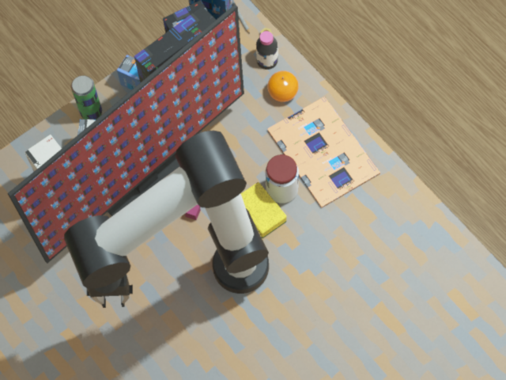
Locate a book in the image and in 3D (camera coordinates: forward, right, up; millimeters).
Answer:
[323, 151], at (2672, 164, 89)

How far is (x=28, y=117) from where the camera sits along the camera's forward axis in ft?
11.52

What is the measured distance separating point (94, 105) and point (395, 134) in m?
1.11

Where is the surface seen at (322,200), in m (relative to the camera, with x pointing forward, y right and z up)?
(2.622, 0.157, -0.024)

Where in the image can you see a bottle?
(266, 51)

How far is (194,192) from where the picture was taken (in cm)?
203.1

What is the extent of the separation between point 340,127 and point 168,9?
45.28 inches

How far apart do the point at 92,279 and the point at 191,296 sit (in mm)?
447

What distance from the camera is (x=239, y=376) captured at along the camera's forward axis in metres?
2.47

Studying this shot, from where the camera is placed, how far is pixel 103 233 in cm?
212.4

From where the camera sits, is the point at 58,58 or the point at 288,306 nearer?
the point at 288,306

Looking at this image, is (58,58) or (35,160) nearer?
(35,160)

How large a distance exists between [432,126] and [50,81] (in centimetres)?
117.3

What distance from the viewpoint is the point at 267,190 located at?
8.567 feet

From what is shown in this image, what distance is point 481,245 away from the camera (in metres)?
2.58

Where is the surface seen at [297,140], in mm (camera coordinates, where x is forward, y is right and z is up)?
(2686, 104, 115)

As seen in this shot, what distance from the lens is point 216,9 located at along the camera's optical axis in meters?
2.69

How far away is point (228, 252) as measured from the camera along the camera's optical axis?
2.38m

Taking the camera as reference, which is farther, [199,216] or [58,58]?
[58,58]
